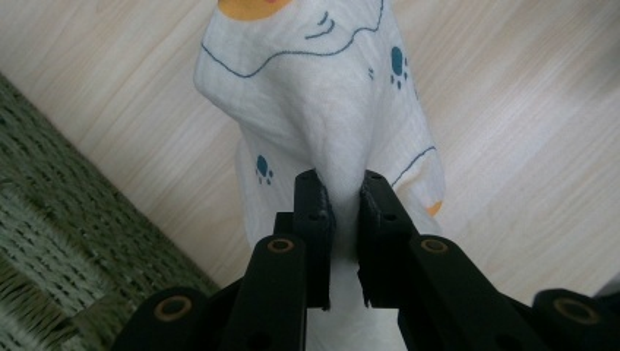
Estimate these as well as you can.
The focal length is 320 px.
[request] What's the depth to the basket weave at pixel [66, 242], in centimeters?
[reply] approx. 17.6 cm
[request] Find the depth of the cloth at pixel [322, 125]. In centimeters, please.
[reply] approx. 9.0 cm
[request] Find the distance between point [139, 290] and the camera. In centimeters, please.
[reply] approx. 19.1 cm
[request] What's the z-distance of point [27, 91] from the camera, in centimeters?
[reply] approx. 24.2 cm
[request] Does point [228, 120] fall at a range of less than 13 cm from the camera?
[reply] no
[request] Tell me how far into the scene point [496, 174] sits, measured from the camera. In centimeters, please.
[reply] approx. 23.0 cm
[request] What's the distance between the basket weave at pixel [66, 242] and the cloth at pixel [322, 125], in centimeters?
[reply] approx. 17.1 cm
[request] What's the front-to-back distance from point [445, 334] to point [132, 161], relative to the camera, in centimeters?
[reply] approx. 18.9 cm
